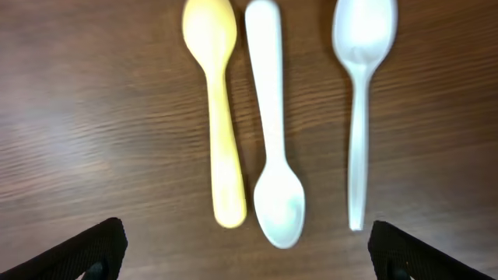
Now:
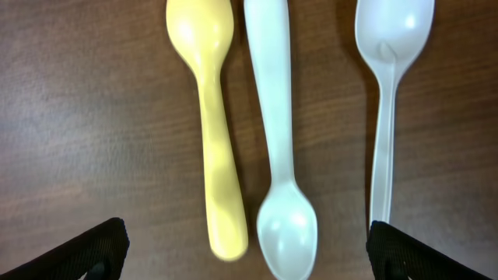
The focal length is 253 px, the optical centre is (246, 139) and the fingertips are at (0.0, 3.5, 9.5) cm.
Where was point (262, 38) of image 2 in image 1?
[260, 46]
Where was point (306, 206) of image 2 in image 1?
[296, 183]
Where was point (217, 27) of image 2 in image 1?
[223, 35]
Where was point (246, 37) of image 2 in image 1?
[246, 43]
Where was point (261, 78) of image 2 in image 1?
[258, 75]
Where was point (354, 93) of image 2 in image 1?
[334, 88]
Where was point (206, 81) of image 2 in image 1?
[214, 78]
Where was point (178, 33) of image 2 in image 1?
[192, 40]
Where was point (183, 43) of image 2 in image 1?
[195, 48]
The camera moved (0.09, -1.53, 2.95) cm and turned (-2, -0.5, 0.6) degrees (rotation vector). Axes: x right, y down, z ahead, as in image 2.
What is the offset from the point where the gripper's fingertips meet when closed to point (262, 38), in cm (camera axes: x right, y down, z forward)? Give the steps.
Same point in image 1: (260, 46)
Lens distortion: small
With the camera's turn undone = (260, 46) rotated by (2, 0.5, -0.6) degrees = (261, 36)
Parallax in y = 36 - 38 = -2 px, too small to triangulate
Depth: about 12.6 cm
Right of the camera = (x - centre x) * depth / focal length = (262 - 246) * 12.6 / 253 = 0.8 cm
Down from the camera = (y - centre y) * depth / focal length = (38 - 139) * 12.6 / 253 = -5.0 cm
From the fingertips = (right, down, depth) - fingertips = (0.8, -5.0, 12.6) - (0.0, 3.5, 9.5) = (0.8, -8.5, 3.1) cm
Between the fingers? no
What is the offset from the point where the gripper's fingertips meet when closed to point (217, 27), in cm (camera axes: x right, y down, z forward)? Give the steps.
Same point in image 1: (223, 35)
Lens distortion: small
With the camera's turn undone = (223, 35) rotated by (2, 0.5, -0.6) degrees = (224, 25)
Parallax in x = 224 - 217 = 7 px, too small to triangulate
Depth: about 12.4 cm
Right of the camera = (x - centre x) * depth / focal length = (217 - 246) * 12.4 / 253 = -1.4 cm
Down from the camera = (y - centre y) * depth / focal length = (27 - 139) * 12.4 / 253 = -5.5 cm
From the fingertips = (right, down, depth) - fingertips = (-1.4, -5.5, 12.4) - (0.0, 3.5, 9.5) = (-1.4, -9.0, 2.9) cm
Between the fingers? no
